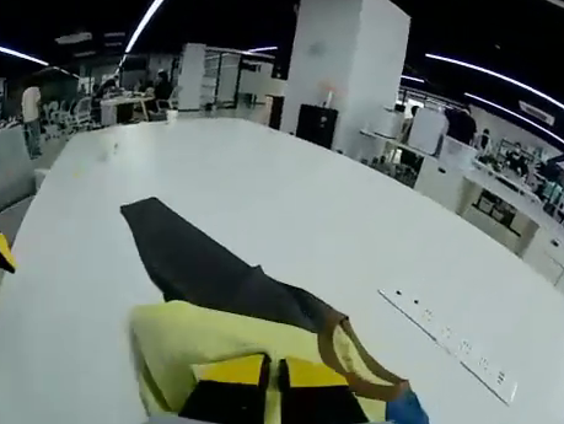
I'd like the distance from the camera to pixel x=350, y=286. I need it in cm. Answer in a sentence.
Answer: The camera sees pixel x=350, y=286 at a depth of 36.8 cm.
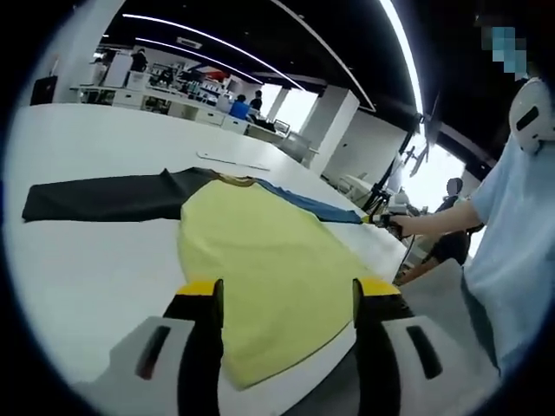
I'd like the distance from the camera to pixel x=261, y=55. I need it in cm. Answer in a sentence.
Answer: The camera sees pixel x=261, y=55 at a depth of 397.6 cm.
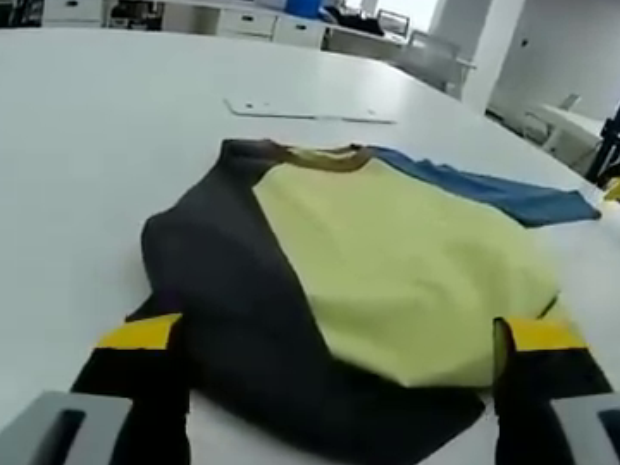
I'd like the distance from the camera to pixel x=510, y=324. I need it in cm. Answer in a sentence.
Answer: The camera sees pixel x=510, y=324 at a depth of 10.1 cm.
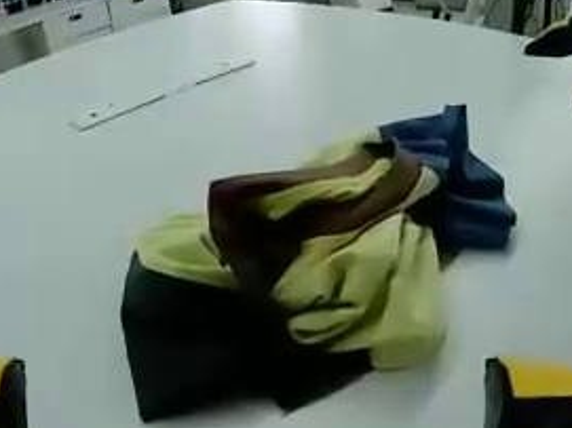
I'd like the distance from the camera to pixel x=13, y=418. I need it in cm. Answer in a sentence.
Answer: The camera sees pixel x=13, y=418 at a depth of 8.0 cm.
